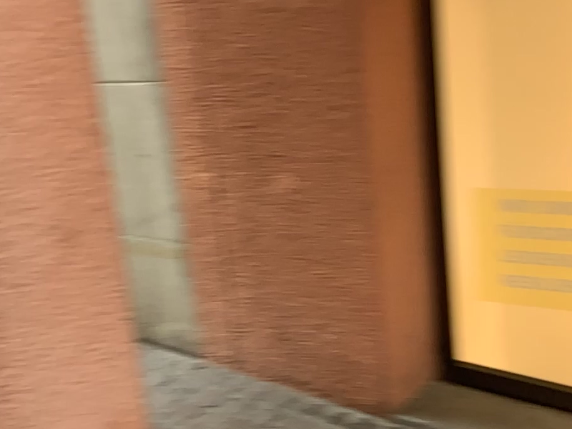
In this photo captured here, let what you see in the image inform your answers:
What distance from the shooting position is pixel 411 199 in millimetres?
3277

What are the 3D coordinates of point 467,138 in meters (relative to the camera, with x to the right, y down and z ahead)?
(0.62, -0.26, 3.45)

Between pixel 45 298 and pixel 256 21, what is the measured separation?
1.12 meters

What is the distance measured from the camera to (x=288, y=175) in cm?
267

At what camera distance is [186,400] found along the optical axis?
113 inches

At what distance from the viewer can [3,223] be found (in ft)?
5.41

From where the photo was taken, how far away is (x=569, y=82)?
126 inches

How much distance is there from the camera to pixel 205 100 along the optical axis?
2.76 metres

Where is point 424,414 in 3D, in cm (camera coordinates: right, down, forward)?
(38, 55, 272)

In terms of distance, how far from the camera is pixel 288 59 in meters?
2.58

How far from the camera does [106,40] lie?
9.69ft

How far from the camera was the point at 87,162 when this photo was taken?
2.93 m

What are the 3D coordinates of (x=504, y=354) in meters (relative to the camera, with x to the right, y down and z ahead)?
(0.77, 0.50, 3.54)
